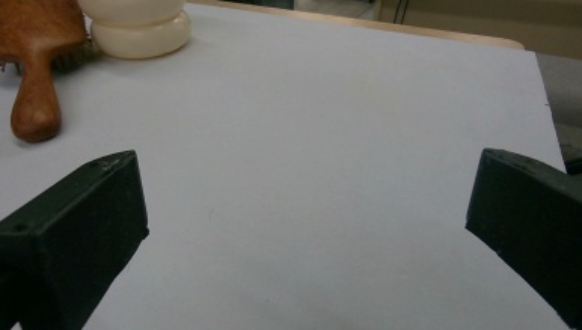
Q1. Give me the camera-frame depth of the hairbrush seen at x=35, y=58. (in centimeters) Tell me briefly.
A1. Maybe 26.5 cm.

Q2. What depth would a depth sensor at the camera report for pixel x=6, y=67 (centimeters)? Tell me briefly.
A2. Roughly 31.9 cm from the viewpoint.

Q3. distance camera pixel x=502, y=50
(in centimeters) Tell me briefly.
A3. The camera is 35.0 cm from pixel x=502, y=50.

